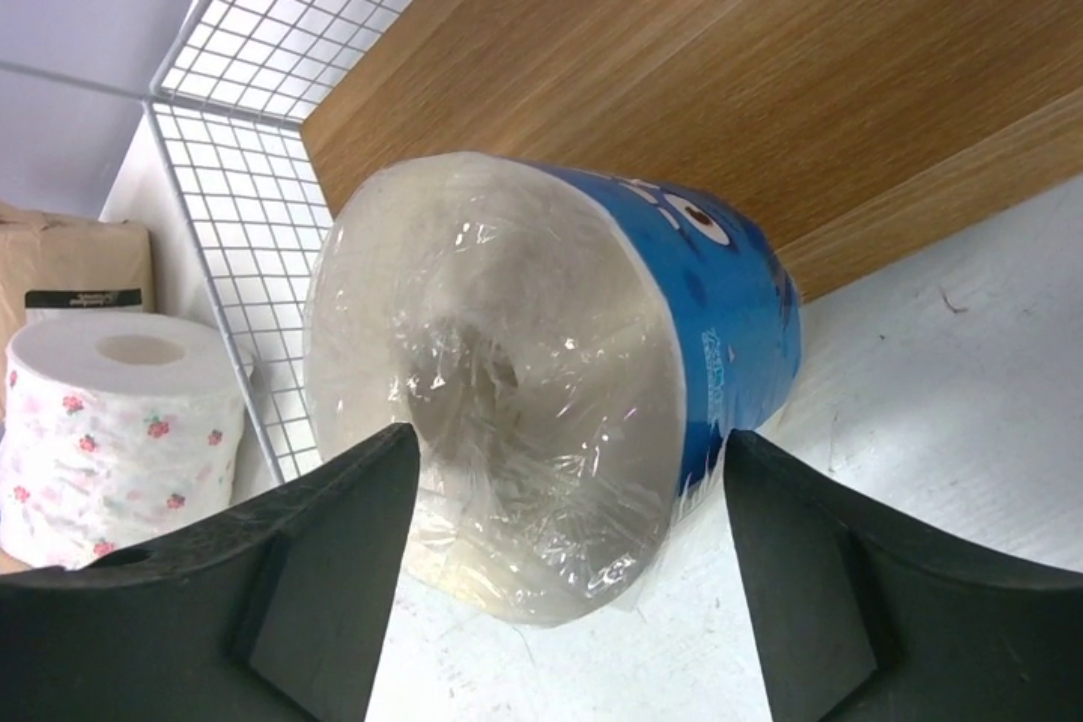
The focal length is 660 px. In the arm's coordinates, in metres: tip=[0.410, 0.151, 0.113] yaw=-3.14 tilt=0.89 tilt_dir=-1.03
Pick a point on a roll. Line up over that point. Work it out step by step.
Roll: at (112, 467)
Spot straight below the gripper: (570, 440)
Error right in the image ≈ -0.287 m
Error up in the image ≈ -0.062 m
Image right, in the arm's axes = (cos(yaw), sin(yaw)) = (cos(-3.14), sin(-3.14)) = (-1.000, -0.002)
Image up, in the arm's axes = (-sin(yaw), cos(yaw)) = (0.002, -1.000)
Move = error right × image right + error up × image up = -0.287 × (-1.000, -0.002) + (-0.062) × (0.002, -1.000) = (0.287, 0.063) m
Target = tip + move = (0.410, 0.151) + (0.287, 0.063) = (0.697, 0.214) m
Length of the move = √(0.287² + 0.063²) = 0.294 m
Lined up already (within 0.02 m)? 0.294 ≥ 0.02, so no
